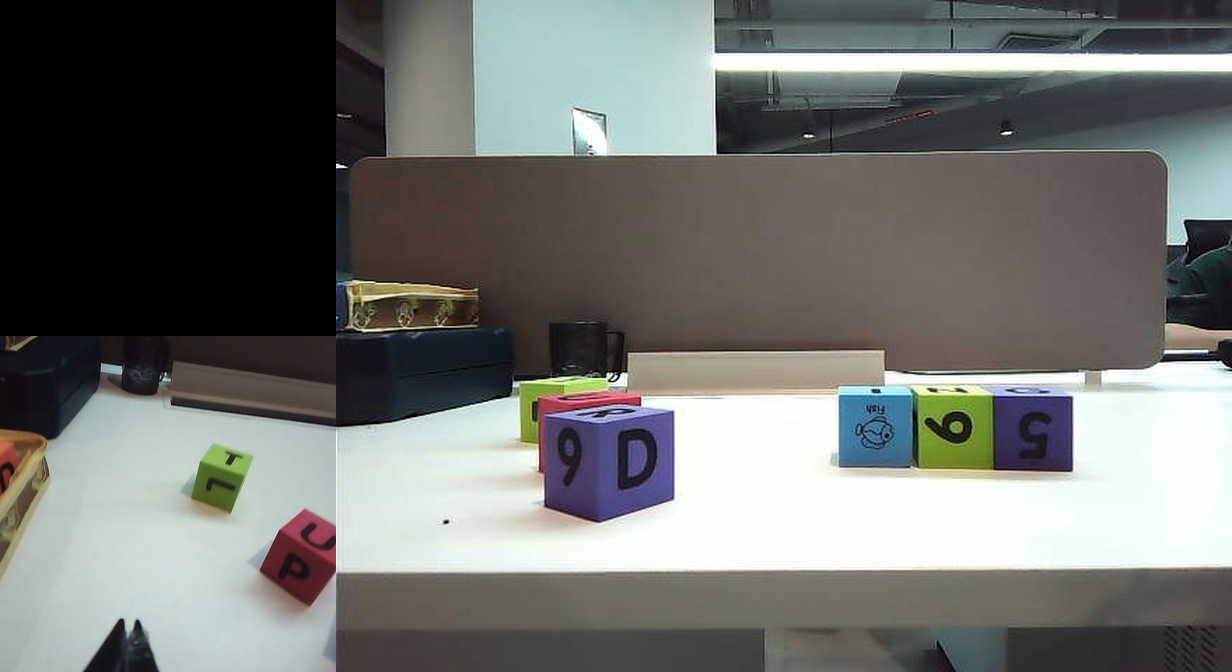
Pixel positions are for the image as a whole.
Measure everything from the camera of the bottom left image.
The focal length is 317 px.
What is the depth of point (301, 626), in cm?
25.5
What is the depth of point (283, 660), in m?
0.23
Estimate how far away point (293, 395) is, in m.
0.68
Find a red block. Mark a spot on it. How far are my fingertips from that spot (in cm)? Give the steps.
Where the fingertips would meet: pixel (128, 632), depth ≈ 9.5 cm
Red block: pixel (307, 557), depth ≈ 25.7 cm
Ahead = object depth - fingertip depth = 25.7 - 9.5 = 16.2 cm
Right of the fingertips ≈ 12.8 cm
Down from the fingertips ≈ 0.4 cm
Straight-line distance = √(ahead² + right² + down²) = √(16.2² + 12.8² + 0.4²) = 20.7 cm
